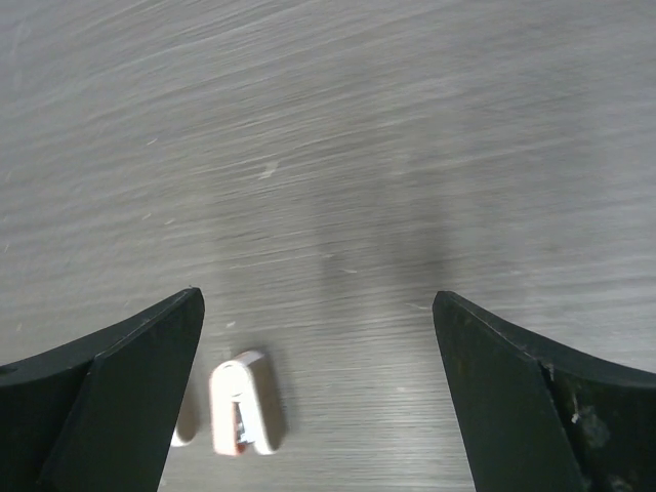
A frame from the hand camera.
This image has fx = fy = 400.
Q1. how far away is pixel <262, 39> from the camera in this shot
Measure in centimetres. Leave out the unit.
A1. 27.9

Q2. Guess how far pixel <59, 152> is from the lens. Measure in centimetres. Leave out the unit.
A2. 33.3

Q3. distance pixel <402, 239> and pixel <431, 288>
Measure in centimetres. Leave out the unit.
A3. 3.5

